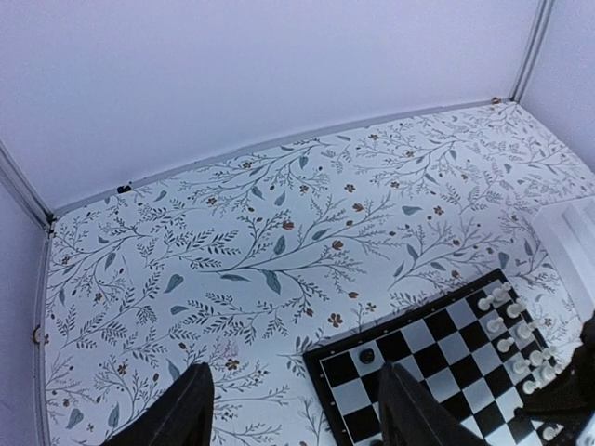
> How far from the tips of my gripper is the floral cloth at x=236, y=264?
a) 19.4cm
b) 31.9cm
b
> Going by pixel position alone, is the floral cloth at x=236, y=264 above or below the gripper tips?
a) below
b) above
b
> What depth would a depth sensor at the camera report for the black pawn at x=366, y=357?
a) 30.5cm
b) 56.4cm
a
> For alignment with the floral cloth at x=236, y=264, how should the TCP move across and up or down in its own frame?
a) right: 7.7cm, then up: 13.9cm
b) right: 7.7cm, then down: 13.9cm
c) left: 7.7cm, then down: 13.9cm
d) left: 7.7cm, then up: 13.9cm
c
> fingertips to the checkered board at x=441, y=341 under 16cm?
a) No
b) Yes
a
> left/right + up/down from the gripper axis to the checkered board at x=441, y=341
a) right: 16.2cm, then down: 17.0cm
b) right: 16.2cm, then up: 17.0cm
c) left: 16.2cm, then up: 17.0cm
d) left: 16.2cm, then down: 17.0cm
a
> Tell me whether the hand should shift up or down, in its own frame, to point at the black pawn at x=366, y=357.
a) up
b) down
b
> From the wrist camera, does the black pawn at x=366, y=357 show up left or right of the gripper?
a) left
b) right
b
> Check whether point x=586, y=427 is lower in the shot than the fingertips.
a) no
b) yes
b
